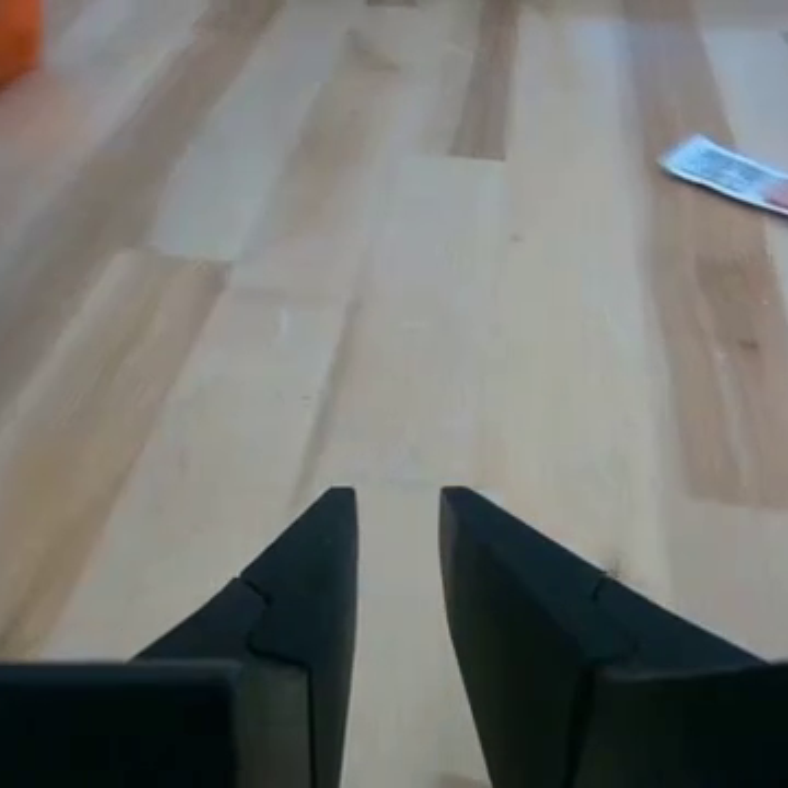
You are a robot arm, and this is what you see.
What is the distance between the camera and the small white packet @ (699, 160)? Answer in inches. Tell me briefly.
11.1 inches.
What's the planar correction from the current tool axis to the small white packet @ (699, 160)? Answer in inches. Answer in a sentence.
It's 5.3 inches to the right and 2.0 inches up.
